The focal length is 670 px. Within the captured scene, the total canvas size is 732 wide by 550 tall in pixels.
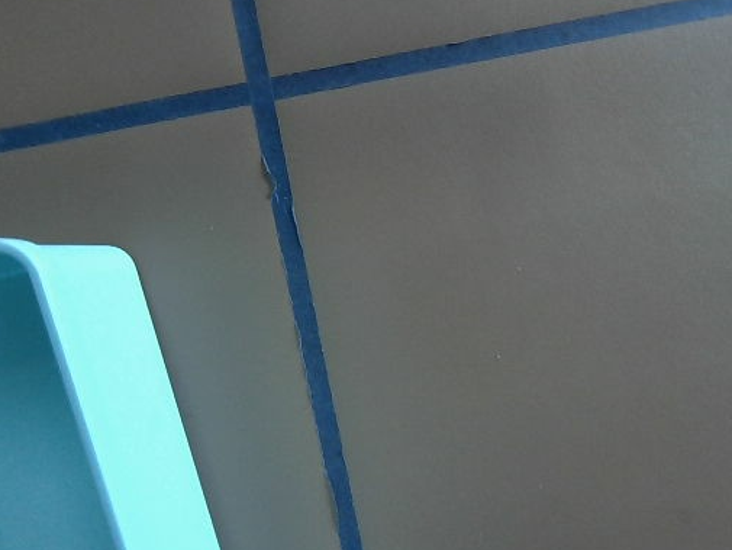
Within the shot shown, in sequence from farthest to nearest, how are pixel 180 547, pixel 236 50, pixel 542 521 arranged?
pixel 542 521 → pixel 236 50 → pixel 180 547

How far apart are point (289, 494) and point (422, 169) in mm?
165

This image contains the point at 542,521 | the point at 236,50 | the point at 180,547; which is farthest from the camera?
the point at 542,521

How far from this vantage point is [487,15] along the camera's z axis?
296 mm

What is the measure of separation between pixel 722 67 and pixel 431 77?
133 millimetres

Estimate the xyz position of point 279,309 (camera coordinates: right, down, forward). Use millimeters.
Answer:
(-40, 16, 312)

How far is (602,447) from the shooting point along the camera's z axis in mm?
319

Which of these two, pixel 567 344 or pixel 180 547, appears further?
pixel 567 344

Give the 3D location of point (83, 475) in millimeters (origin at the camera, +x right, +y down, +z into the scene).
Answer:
(-130, 92, 315)

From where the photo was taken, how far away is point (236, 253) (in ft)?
1.014

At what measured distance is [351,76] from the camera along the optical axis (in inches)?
11.79

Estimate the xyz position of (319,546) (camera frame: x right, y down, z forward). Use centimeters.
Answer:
(-2.2, 12.9, 32.5)

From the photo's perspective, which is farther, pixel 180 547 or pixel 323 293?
pixel 323 293

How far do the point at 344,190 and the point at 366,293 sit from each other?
0.159ft

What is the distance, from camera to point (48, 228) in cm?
30.8

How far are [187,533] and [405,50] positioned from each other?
0.225m

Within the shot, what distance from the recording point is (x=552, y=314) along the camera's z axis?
311 mm

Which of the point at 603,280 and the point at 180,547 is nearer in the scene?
the point at 180,547

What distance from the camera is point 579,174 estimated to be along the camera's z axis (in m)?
0.304

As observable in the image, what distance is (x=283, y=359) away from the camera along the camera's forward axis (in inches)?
12.39

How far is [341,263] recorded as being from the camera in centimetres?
31.0

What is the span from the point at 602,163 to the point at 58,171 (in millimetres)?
247

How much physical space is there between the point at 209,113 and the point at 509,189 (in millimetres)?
140
